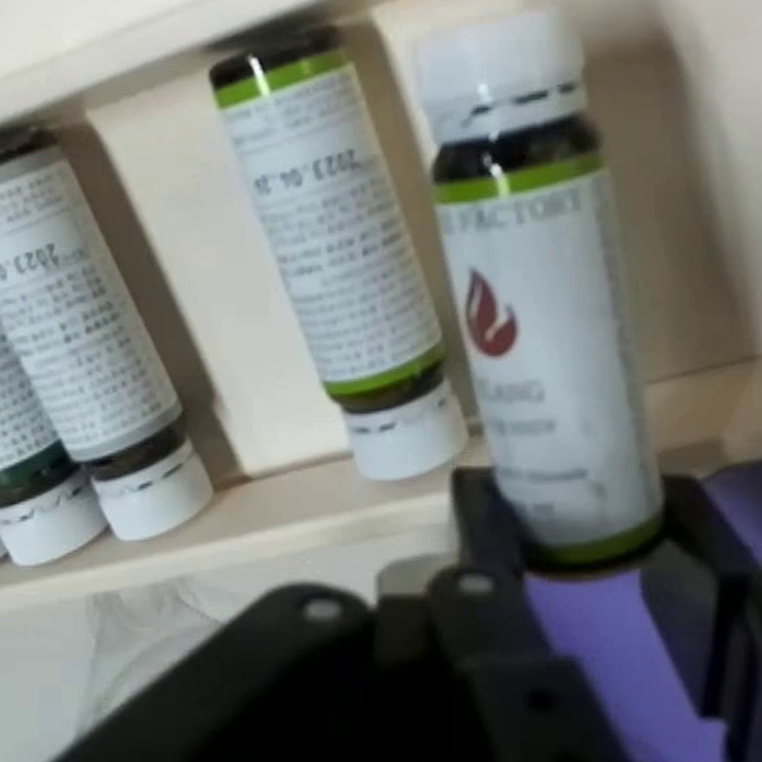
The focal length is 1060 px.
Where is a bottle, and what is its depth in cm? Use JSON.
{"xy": [285, 85], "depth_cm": 16.8}
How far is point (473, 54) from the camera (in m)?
0.14
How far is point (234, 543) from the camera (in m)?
0.20
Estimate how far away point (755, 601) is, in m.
0.13
